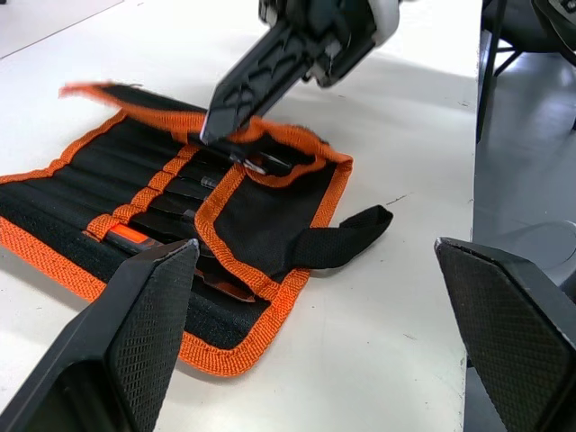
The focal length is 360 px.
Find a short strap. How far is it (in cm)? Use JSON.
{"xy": [346, 238], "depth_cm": 17.6}
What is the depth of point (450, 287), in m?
0.09
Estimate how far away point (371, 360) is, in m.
0.14
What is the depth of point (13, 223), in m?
0.16
